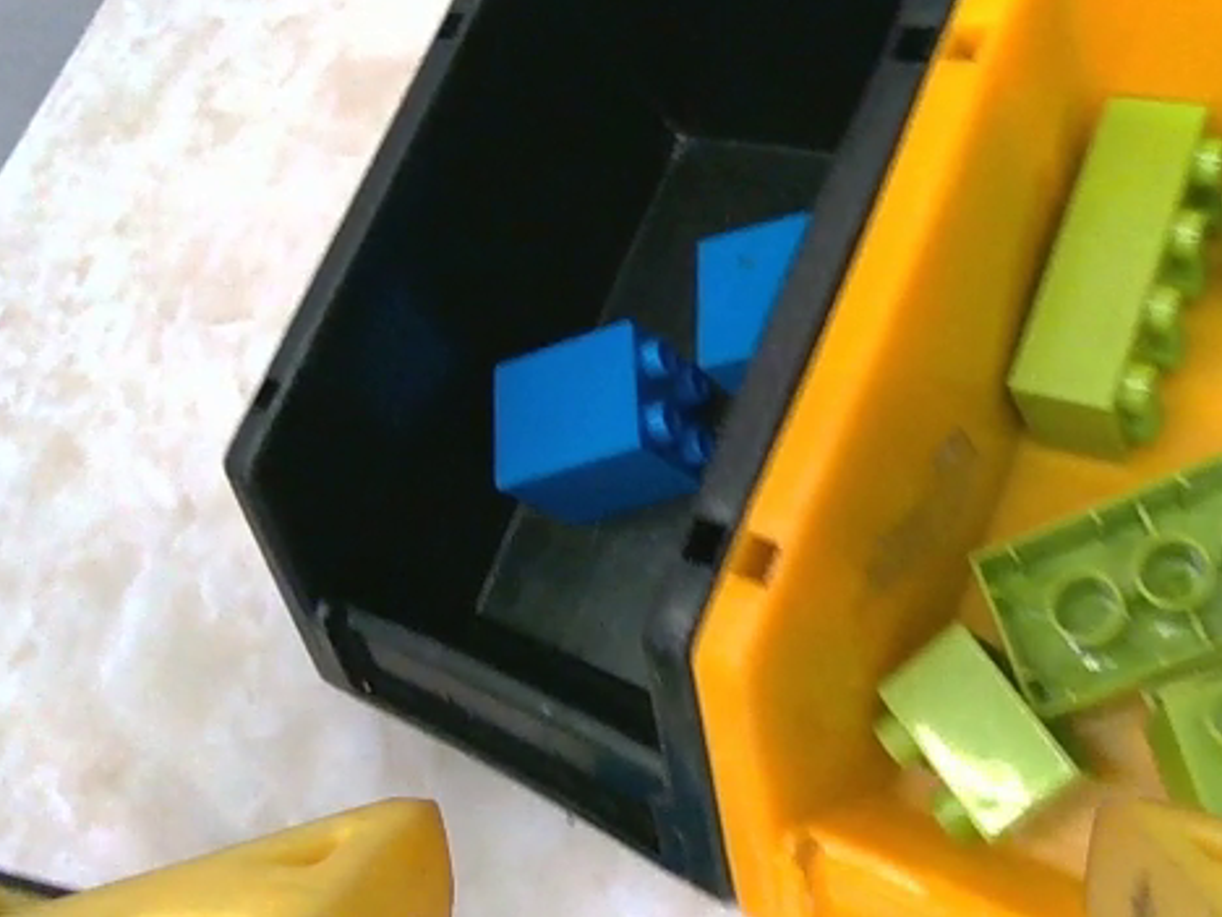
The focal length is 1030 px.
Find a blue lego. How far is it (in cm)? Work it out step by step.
Position in the image: (601, 414)
Edge pixels: (577, 338), (626, 509)
Apparent size = sqrt((626 - 577)^2 + (509 - 338)^2) = 178 px
Actual size: about 4.3 cm
Depth = focal length * actual size / apparent size = 1030 * 4.3 / 178 = 24.9 cm
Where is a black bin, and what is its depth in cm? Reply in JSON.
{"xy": [661, 71], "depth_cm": 25.8}
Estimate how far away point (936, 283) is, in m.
0.162
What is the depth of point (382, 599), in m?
0.238
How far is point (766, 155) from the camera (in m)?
0.274
